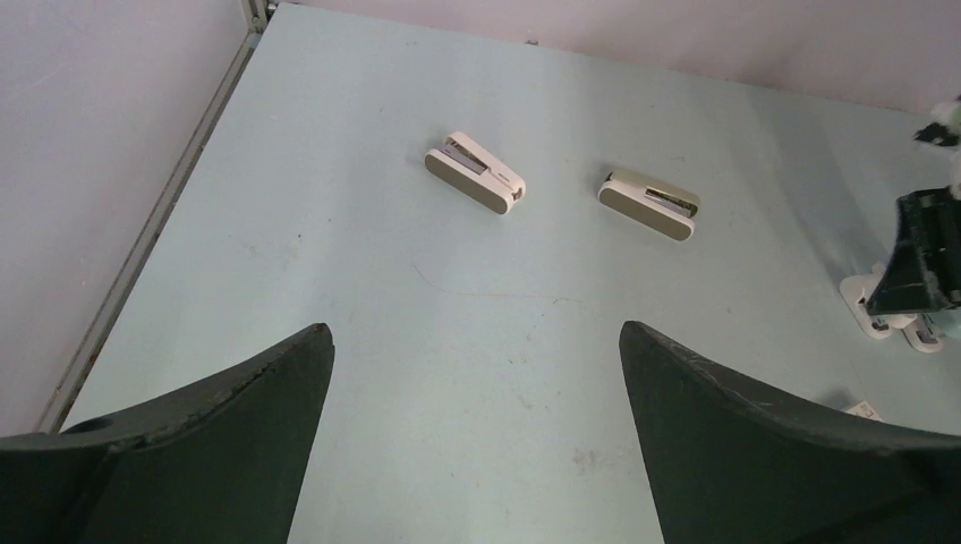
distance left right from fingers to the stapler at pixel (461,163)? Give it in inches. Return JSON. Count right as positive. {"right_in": -0.7}
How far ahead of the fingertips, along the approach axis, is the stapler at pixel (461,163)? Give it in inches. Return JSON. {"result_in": 12.7}
